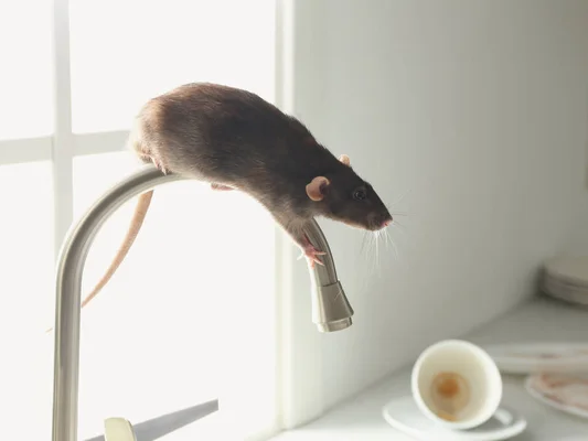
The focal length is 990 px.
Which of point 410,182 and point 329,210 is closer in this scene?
point 329,210

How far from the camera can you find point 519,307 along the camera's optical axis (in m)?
2.10

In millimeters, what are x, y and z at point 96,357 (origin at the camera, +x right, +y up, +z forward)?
(-253, -176, 1265)

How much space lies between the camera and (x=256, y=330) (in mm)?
1382

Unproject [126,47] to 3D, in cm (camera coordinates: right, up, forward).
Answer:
(-20, 21, 121)

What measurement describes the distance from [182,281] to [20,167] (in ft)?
1.06

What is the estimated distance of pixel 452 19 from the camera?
5.70 feet

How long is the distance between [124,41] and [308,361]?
0.53m

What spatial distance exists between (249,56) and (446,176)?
58cm

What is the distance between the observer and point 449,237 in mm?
1817

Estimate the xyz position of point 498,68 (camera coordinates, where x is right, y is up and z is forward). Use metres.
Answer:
(0.40, 0.30, 1.92)

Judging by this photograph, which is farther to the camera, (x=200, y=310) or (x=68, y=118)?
(x=200, y=310)

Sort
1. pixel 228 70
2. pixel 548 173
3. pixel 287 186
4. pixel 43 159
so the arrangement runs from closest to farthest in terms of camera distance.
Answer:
1. pixel 287 186
2. pixel 43 159
3. pixel 228 70
4. pixel 548 173

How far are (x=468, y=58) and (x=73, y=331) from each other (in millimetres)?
1183

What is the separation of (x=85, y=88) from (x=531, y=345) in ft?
3.14

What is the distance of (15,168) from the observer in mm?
1101

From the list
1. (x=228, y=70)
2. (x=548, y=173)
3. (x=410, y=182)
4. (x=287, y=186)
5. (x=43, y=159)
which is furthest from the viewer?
(x=548, y=173)

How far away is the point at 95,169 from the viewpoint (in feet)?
3.92

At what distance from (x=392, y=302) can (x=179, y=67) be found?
1.95 ft

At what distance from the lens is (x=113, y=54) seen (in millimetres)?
1196

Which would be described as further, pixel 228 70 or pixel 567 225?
pixel 567 225

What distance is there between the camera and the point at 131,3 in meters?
1.21

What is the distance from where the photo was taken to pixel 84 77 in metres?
1.17
